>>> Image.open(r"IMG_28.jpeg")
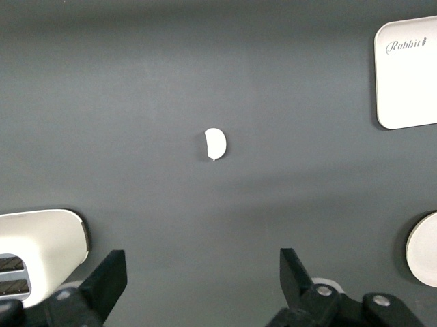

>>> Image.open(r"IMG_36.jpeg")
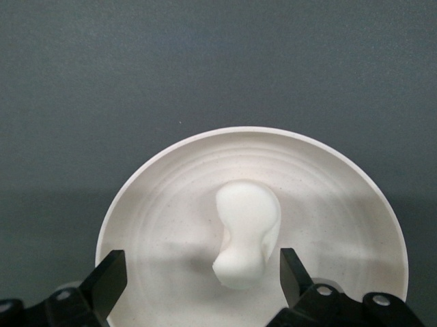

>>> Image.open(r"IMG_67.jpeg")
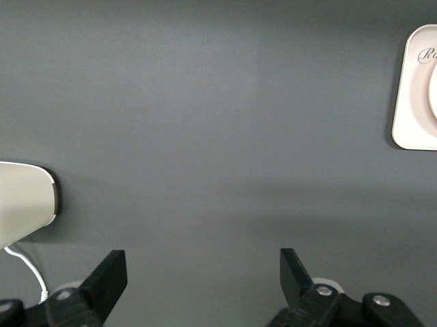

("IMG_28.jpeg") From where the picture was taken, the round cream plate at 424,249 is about 25 in away.
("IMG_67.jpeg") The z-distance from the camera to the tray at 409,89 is 19 in.
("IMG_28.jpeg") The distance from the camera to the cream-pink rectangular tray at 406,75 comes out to 22 in.
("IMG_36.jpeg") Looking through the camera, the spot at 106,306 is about 5 in away.
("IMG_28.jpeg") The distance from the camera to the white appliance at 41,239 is 18 in.
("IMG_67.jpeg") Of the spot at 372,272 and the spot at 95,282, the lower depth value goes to the spot at 95,282.
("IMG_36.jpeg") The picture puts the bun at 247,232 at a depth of 7 in.
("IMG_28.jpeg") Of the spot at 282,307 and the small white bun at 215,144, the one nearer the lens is the small white bun at 215,144.
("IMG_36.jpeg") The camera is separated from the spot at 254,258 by 7 in.
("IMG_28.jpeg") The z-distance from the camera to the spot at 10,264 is 17 in.
